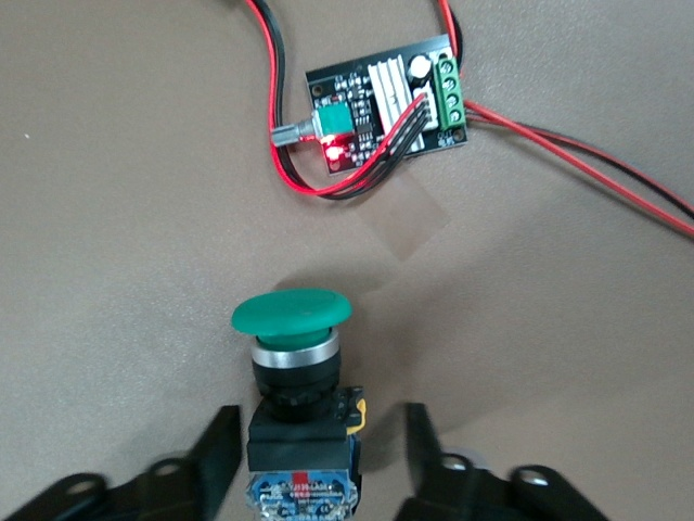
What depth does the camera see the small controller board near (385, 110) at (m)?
~0.136 m

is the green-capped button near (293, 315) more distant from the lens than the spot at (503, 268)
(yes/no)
no

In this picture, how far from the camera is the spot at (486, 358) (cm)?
~15.5 cm

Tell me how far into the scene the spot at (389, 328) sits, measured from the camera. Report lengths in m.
~0.156 m

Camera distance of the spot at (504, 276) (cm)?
~15.1 cm

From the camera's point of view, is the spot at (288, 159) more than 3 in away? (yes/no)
yes

